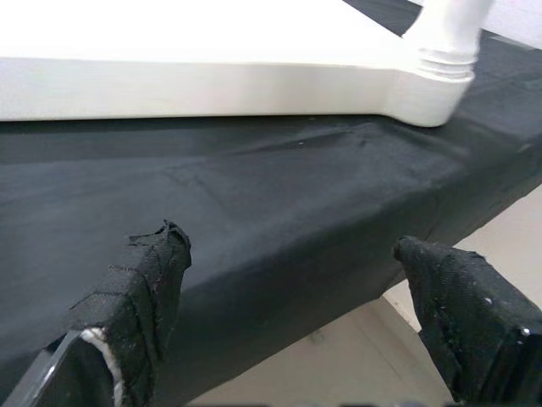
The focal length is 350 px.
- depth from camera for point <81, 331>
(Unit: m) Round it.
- The range from the camera to point <81, 331> is 0.06m.
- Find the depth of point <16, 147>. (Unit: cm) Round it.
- The range from the camera to point <16, 147> is 21cm.
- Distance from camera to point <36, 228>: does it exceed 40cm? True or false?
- false
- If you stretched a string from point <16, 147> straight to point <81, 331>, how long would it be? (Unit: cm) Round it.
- A string stretched from point <16, 147> to point <81, 331> would measure 20cm.
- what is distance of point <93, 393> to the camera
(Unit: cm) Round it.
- From the viewpoint of this photo, point <93, 393> is 6cm away.
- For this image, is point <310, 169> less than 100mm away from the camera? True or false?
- false
